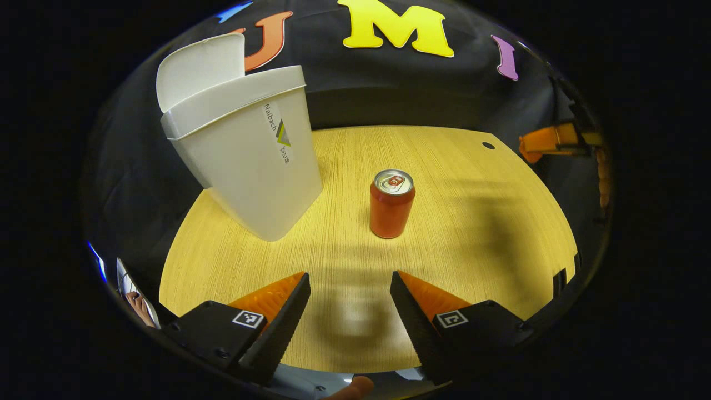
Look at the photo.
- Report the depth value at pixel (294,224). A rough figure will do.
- ~31 cm
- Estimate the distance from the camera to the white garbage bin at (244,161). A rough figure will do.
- ~17 cm
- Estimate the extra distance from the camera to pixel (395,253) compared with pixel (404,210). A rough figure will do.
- ~3 cm
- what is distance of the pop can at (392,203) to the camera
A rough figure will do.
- ~21 cm
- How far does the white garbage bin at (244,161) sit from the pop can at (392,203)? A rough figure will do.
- ~19 cm
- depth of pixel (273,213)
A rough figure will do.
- ~25 cm
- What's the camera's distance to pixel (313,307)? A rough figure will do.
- ~21 cm
